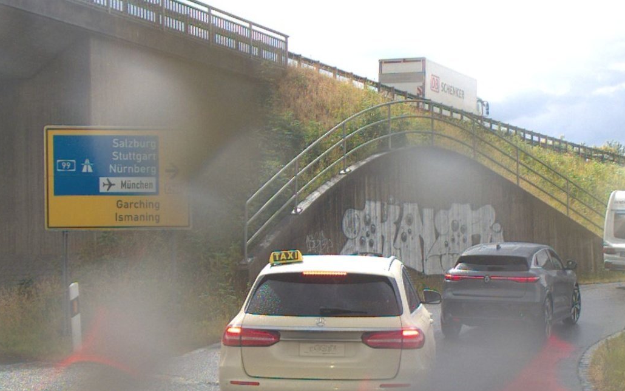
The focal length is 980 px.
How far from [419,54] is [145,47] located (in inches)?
970

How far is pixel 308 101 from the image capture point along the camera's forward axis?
94.4 feet

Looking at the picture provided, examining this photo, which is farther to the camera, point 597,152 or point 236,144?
point 597,152

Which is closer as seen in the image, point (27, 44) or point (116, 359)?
point (116, 359)

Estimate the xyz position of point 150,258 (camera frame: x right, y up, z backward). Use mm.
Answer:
(-3528, -1307, -21683)

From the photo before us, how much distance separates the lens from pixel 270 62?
29275 millimetres

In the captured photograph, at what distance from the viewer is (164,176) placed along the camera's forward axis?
719 inches

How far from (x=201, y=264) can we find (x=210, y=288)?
0.87 meters

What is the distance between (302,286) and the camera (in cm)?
773

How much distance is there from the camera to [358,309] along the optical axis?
7610mm

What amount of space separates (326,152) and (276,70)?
17.6 ft

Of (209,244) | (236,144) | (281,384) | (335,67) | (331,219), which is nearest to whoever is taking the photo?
(281,384)

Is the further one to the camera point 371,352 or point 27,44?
point 27,44

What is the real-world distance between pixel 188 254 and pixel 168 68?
20.9 ft

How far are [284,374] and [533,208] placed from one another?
900 inches

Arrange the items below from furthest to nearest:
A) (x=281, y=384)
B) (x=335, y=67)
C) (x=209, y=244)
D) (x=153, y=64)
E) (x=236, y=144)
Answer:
(x=335, y=67) > (x=236, y=144) > (x=153, y=64) > (x=209, y=244) > (x=281, y=384)

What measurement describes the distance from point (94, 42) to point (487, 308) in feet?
41.1

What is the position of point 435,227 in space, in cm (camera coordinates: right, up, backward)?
(339, -83, -2680)

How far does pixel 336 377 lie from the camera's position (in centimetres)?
754

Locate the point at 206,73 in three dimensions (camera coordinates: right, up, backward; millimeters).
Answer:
(-2930, 3216, -27794)

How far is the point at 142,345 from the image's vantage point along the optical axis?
52.3 ft

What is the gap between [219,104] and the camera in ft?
92.9

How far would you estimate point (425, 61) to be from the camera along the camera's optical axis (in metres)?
47.5
